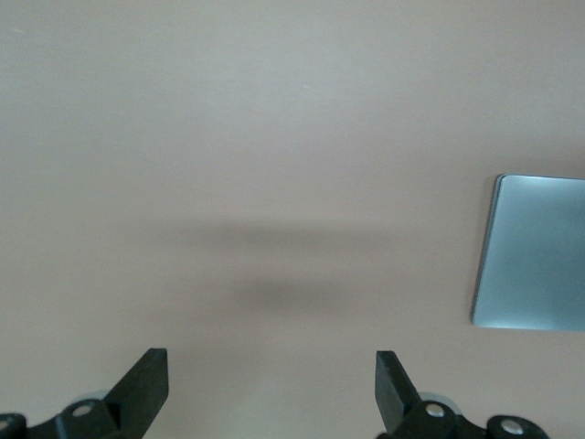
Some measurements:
How far into the scene is the grey lid located at (535, 251), counting from the camera? Roughly is fine. -> Roughly 465 millimetres.
How far into the scene is the point at (451, 64), counting from the camera? Roughly is fine. -> Roughly 415 millimetres.
How far into the scene is the point at (375, 81), counting from the camera? Roughly is fine. -> Roughly 417 millimetres.
How far into the scene is the point at (55, 128), counting from the camera? Roughly is fine. -> Roughly 417 millimetres.
How far into the scene is the point at (254, 127), counting from the camera? Roughly is fine. -> Roughly 424 millimetres.
